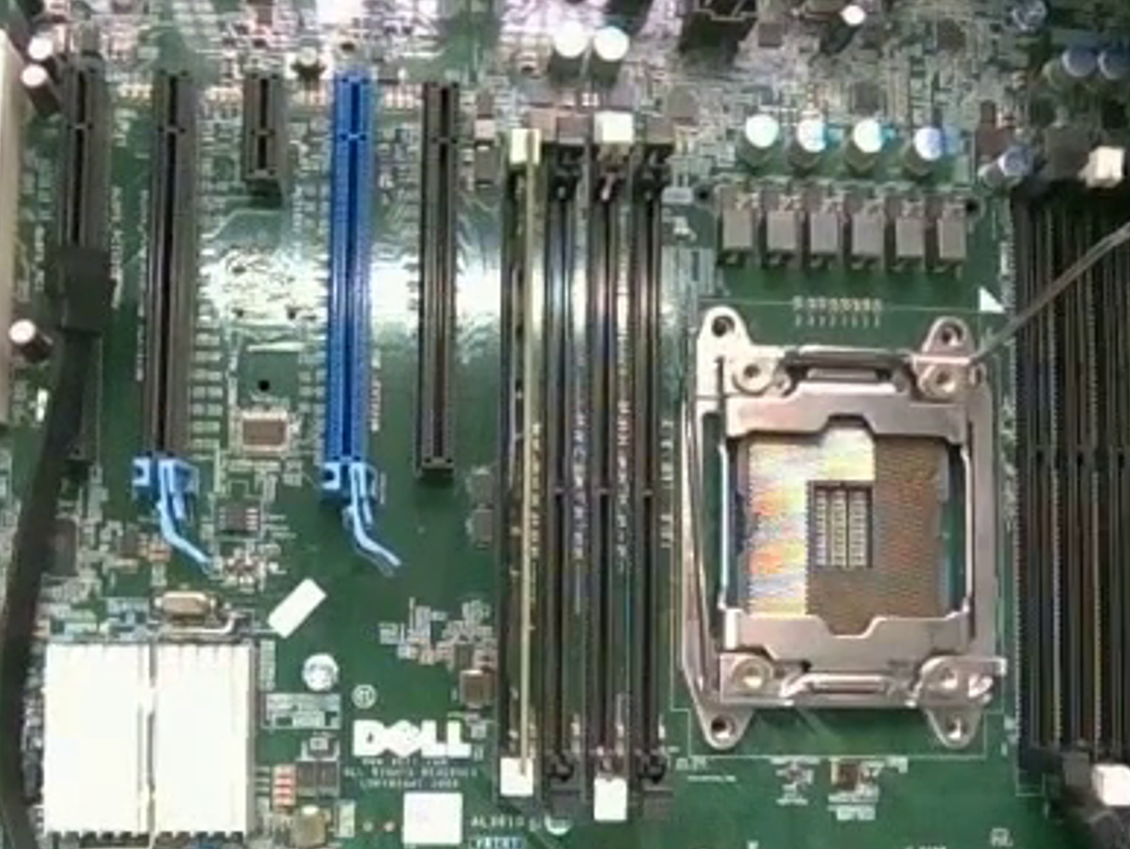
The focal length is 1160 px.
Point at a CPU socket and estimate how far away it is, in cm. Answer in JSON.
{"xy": [841, 528], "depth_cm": 27.1}
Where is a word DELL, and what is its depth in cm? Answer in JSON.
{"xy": [420, 733], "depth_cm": 26.4}
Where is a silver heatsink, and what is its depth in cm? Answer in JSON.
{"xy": [144, 733], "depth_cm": 25.2}
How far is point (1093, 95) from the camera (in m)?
0.28
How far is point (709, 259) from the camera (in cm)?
27.6
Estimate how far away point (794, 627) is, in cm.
26.6
